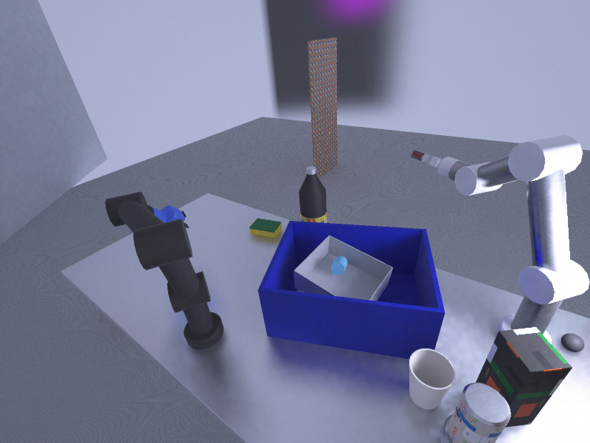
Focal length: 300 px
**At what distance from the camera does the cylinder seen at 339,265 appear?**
approx. 32.4 inches

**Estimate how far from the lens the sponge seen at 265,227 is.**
approx. 45.6 inches

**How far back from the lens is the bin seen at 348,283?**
approx. 32.9 inches

